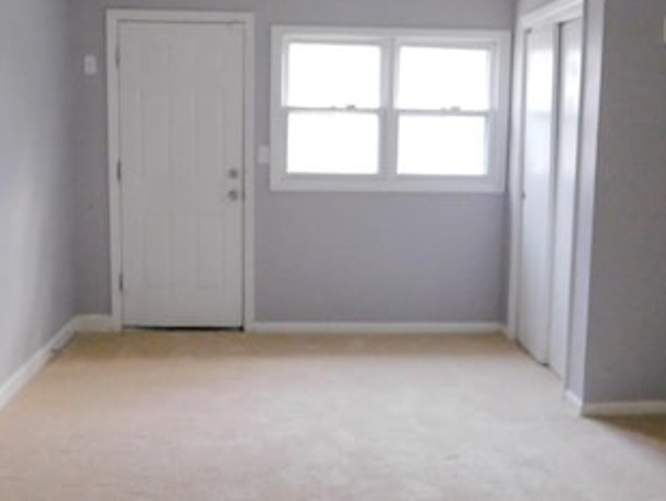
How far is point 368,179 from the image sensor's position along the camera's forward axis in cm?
582

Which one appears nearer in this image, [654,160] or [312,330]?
[654,160]

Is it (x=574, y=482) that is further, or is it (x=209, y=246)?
(x=209, y=246)

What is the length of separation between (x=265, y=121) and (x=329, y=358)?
62.5 inches

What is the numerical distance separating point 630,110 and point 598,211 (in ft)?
1.61

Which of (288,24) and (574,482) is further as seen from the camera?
(288,24)

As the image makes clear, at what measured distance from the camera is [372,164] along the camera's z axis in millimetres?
5838

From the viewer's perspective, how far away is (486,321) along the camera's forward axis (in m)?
5.98

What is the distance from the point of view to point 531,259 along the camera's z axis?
17.7 feet

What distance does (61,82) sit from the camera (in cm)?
544

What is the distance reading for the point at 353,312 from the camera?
5.93 meters

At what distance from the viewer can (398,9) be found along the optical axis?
5.66m

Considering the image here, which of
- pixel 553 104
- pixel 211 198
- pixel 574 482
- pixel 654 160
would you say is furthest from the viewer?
pixel 211 198

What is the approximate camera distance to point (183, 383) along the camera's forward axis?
4758 mm

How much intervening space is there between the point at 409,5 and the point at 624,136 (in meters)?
2.06

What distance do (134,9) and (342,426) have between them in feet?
10.00

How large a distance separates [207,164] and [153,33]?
0.89 metres

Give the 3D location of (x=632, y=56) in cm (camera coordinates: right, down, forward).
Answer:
(138, -89, 406)

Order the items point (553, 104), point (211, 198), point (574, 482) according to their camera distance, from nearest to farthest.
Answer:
point (574, 482) < point (553, 104) < point (211, 198)

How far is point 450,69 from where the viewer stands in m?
5.80

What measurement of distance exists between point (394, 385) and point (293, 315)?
4.39 feet

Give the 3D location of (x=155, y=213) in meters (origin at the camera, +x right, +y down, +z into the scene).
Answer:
(-1.15, -0.24, 5.80)

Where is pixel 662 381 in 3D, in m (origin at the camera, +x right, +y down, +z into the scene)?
(1.60, 0.64, 4.28)
